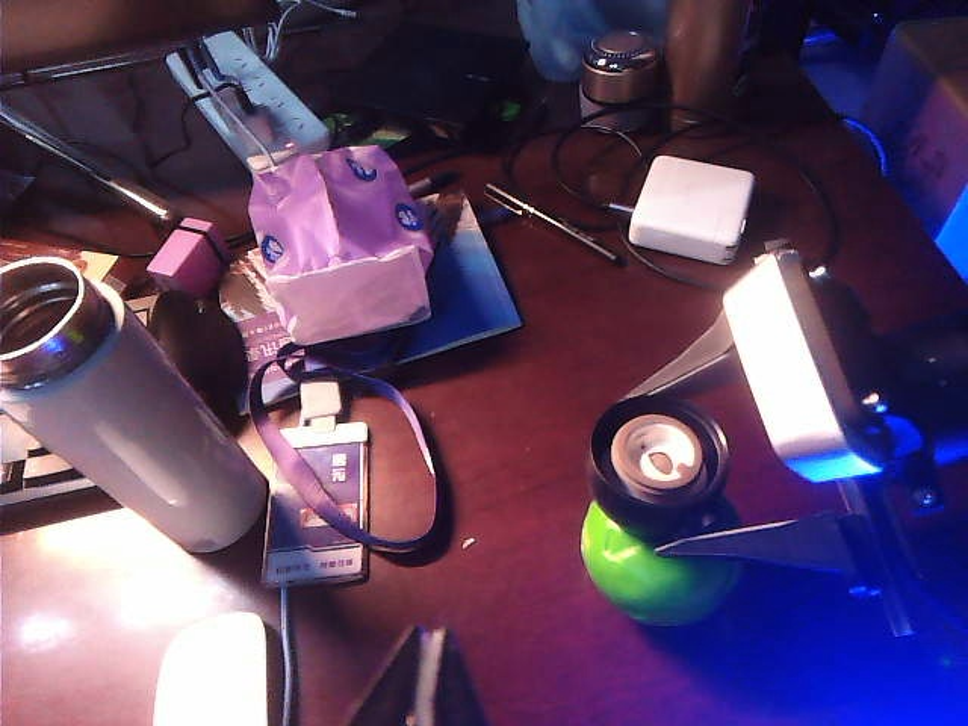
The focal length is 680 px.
If the purple lanyard were picked up and set down at the cap at pixel (658, 452), which way would it have moved across the image: left or right? right
Which horizontal direction in the frame leads the apple to the pink bag at pixel (341, 242)? left
Based on the image, is the pink bag at pixel (341, 242) less than 20 cm across? Return a boolean. true
To place the purple lanyard at the pink bag at pixel (341, 242), would a person move it down or up in the picture? up
Assuming the cap at pixel (658, 452) stays put, should the apple be carried down or up in the picture to reach it? up
